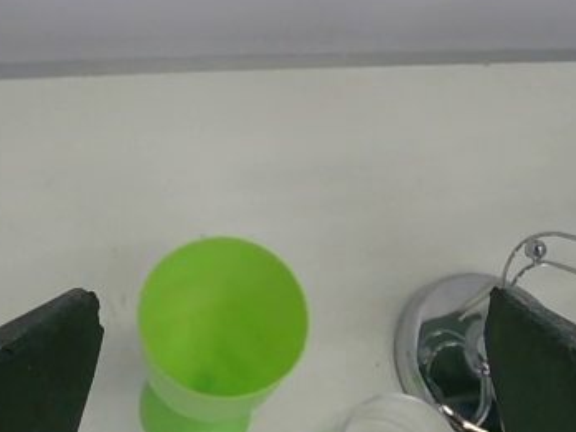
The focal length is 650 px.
> How far back from the lens is pixel (227, 356)?
About 0.381 m.
> Is it pixel (40, 408) or pixel (528, 149) that's farther from the camera?
Pixel (528, 149).
> Find the distance between pixel (292, 52) and the camera.
About 0.669 m.
> In this picture, how far from the camera is pixel (214, 416)?
About 0.321 m.
> distance camera pixel (134, 33)
About 0.599 m.
> Checking: how far is pixel (214, 416) from pixel (40, 408)?
About 0.217 m.
> Estimate the camera's range to pixel (151, 143).
About 0.559 m.
> Distance, pixel (227, 356) to pixel (134, 33)?
About 0.348 m.
